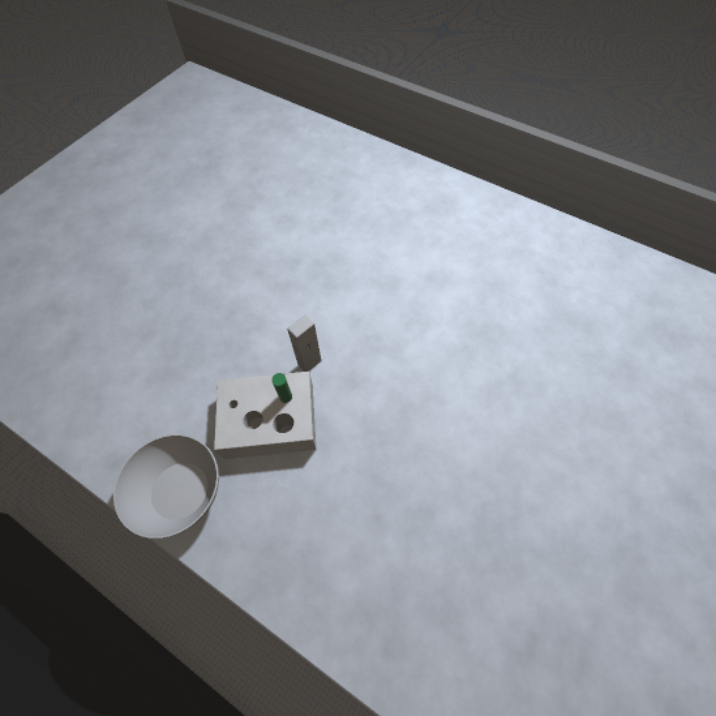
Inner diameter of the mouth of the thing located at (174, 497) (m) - 0.130 m
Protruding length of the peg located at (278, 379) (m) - 0.060 m
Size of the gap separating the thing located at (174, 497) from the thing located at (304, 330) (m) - 0.181 m
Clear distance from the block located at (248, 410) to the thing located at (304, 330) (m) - 0.020 m
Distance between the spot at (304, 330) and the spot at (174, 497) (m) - 0.295 m
